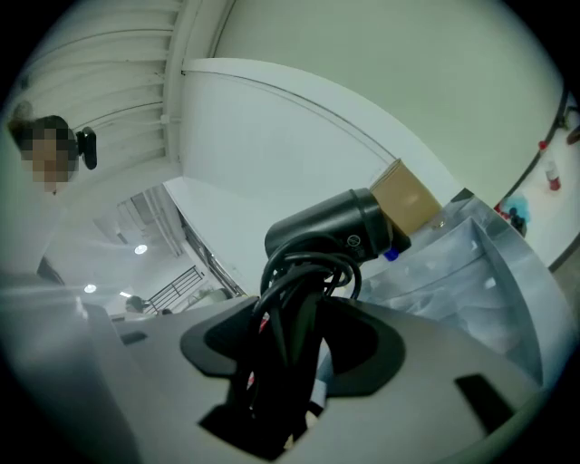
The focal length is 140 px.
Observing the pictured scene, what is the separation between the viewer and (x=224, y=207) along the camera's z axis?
1.10 meters

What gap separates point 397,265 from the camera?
335 millimetres

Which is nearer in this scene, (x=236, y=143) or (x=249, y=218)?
(x=236, y=143)

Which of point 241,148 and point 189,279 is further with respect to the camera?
point 189,279

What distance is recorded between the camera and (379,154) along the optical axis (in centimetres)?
36.1

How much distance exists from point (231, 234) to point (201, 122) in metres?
0.99

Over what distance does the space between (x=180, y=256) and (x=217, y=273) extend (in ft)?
8.49

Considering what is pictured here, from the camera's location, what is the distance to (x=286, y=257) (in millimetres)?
103

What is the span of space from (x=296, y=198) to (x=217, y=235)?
1.30 meters

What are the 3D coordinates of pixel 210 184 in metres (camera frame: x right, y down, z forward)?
(-0.692, -0.400, 1.069)

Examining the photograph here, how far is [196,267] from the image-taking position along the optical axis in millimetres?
5183

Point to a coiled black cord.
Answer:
(294, 273)

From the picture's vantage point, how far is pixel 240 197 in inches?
35.53

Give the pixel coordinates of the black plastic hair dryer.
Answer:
(330, 227)

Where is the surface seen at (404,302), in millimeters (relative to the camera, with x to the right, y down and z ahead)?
(384, 242, 345)

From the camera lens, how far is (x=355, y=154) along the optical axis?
0.41 metres

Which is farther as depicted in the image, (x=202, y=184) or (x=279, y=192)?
(x=202, y=184)

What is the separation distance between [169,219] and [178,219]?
1.006 ft

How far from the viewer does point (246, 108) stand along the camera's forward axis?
0.54 metres
